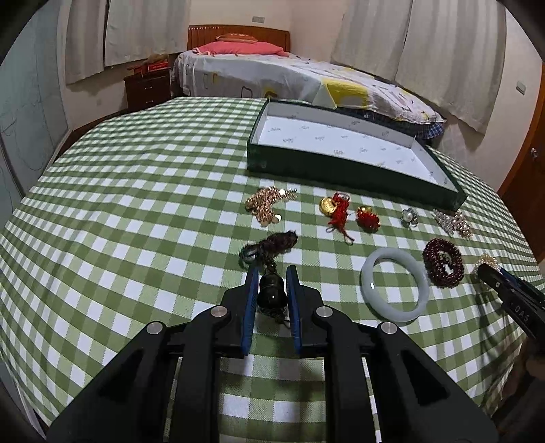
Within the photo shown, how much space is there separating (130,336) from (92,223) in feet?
0.42

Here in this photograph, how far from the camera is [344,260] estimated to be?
0.537 feet

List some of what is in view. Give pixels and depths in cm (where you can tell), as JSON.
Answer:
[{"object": "gold chain", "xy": [267, 203]}, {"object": "dark bead pendant", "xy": [271, 295], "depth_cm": 9.9}, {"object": "red knot charm", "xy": [336, 213], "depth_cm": 18.9}]

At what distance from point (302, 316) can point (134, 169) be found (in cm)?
25.8

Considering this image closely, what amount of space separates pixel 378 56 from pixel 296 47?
1.29m

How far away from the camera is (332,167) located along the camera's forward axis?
0.718 ft

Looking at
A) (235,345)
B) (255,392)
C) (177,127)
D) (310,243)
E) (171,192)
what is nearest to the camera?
(235,345)

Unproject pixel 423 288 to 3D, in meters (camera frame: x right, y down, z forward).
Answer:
(0.132, 0.060, 0.142)

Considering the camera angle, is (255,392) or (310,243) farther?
(310,243)

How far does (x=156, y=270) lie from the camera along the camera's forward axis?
0.451ft

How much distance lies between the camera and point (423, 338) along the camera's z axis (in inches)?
4.52

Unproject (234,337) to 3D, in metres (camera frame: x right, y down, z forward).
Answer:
(-0.013, 0.040, 0.063)

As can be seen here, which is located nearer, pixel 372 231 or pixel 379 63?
pixel 372 231

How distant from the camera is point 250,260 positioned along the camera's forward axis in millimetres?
150

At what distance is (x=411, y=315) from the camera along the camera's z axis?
124 millimetres

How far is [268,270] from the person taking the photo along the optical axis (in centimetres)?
13.3

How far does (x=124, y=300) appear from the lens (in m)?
0.12

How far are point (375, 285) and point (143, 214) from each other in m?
0.21
